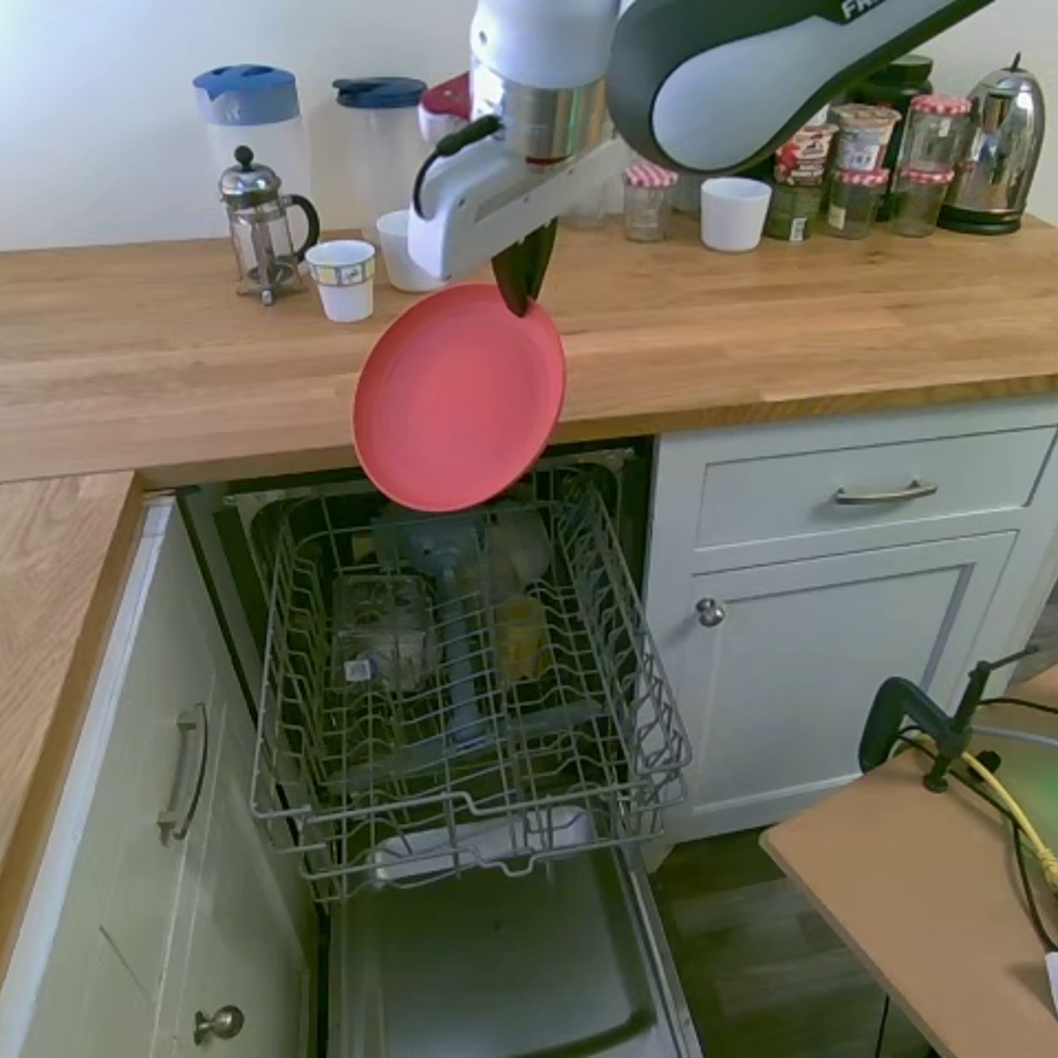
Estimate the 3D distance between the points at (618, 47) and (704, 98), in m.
0.05
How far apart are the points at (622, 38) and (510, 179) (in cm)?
15.6
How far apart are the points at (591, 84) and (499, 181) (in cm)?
8.0
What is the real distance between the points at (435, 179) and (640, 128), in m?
0.15
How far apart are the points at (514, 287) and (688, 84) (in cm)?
27.9
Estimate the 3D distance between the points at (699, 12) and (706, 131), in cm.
5.0
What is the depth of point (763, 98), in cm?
40.5
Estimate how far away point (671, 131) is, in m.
0.42
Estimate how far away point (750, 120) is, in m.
0.41
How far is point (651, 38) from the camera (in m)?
0.40
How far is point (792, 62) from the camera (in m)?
0.40
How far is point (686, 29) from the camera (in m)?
0.39
